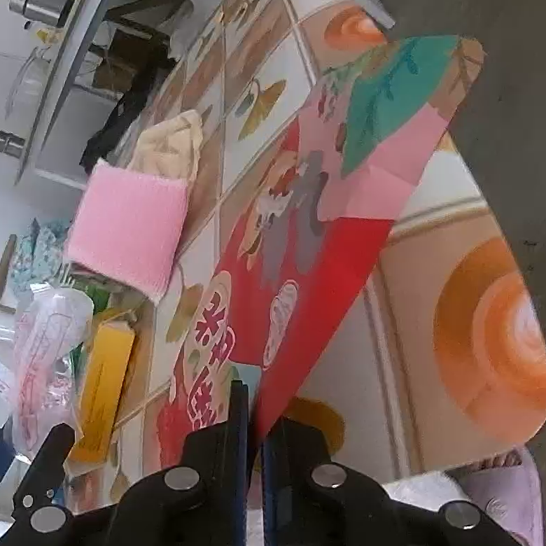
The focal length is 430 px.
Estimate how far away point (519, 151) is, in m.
0.578
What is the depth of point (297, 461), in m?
0.089
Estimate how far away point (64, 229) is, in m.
1.711
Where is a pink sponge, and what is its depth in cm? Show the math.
Position in the image: (127, 226)
Edges: (113, 279), (142, 173)
Apparent size = √((142 − 113)² + (279 − 173)²) = 110 px
Physical size ≈ 8.4 cm
Depth = focal length × physical size / apparent size = 430 × 8.4 / 110 = 32.8 cm
